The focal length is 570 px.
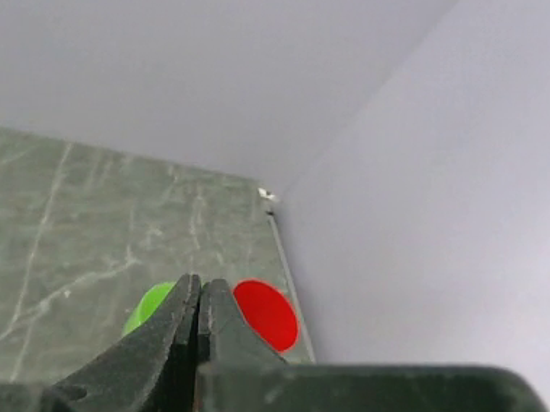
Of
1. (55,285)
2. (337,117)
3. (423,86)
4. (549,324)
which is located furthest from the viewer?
(337,117)

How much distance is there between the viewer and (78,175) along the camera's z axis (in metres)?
0.782

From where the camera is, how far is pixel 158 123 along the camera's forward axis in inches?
32.39

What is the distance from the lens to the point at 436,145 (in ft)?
2.439

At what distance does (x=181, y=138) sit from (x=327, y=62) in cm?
24.1

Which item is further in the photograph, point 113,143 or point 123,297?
point 113,143

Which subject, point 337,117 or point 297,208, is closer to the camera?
point 337,117

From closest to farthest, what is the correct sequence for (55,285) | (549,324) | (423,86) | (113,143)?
1. (549,324)
2. (55,285)
3. (423,86)
4. (113,143)

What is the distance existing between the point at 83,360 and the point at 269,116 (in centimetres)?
44.4

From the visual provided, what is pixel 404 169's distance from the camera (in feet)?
2.564

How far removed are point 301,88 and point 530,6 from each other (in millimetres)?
302

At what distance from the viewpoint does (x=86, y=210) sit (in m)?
0.750

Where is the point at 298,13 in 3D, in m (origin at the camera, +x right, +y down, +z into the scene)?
(0.028, -0.239, 0.718)

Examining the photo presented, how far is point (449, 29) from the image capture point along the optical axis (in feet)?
2.489

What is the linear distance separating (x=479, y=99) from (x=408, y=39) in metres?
0.148

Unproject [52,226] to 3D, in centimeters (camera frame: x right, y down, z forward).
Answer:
(-28.5, 2.6, 70.6)

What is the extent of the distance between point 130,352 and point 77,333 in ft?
1.942

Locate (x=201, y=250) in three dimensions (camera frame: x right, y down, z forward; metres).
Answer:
(-0.107, 0.065, 0.822)

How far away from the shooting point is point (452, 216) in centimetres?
70.2

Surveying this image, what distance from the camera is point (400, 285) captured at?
0.751m

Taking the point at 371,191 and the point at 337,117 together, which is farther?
the point at 337,117

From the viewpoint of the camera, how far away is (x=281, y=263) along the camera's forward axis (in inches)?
35.30

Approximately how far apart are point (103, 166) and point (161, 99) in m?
0.134
